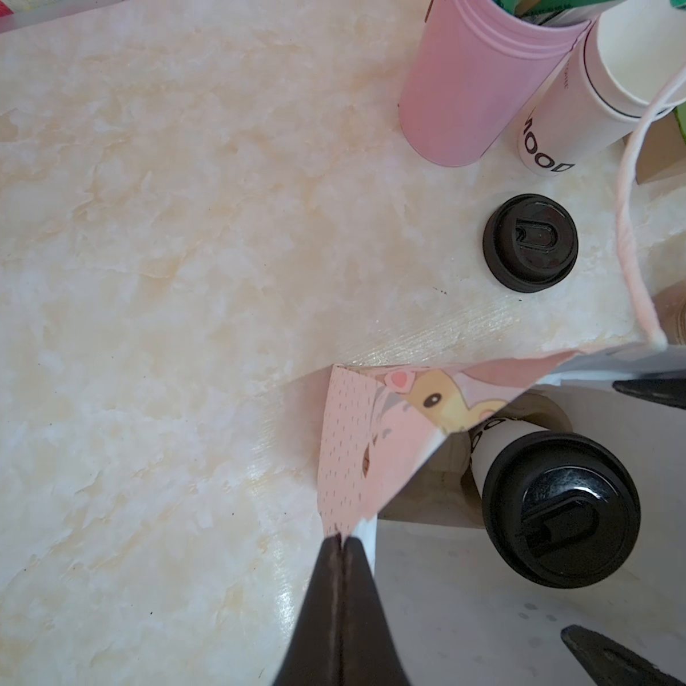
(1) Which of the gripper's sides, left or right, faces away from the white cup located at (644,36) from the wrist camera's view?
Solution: left
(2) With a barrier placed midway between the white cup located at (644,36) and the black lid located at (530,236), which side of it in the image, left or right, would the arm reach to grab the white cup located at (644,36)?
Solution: right
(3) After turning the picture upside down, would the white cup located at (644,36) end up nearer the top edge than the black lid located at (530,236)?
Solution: no
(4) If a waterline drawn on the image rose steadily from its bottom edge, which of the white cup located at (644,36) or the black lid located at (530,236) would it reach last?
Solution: the white cup
